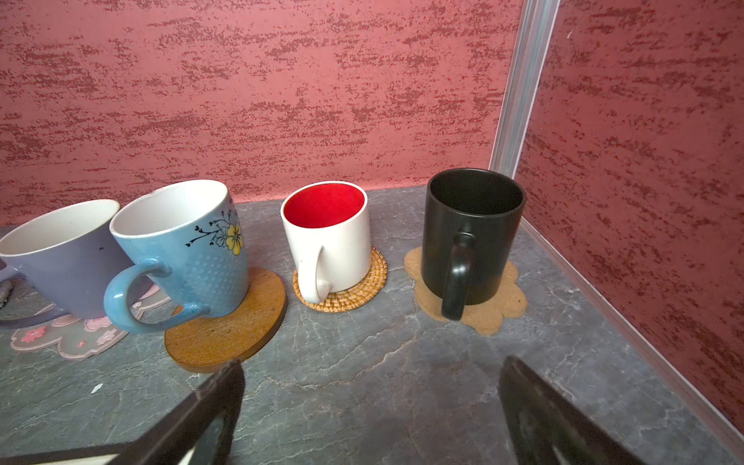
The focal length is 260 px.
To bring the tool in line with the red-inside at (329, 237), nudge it left.
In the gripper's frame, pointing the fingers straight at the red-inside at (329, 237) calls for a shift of 3 cm left and 2 cm down.
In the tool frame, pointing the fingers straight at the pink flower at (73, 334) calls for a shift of 29 cm left and 11 cm down.
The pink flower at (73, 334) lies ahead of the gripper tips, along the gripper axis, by 12 cm.
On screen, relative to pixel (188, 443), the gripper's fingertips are higher.
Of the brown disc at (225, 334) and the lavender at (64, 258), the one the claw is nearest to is the brown disc.
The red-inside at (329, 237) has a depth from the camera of 23 cm.
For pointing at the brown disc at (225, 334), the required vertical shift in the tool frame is down.
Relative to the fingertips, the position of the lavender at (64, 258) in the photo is higher.
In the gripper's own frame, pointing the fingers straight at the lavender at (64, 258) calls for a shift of 26 cm left and 4 cm down.
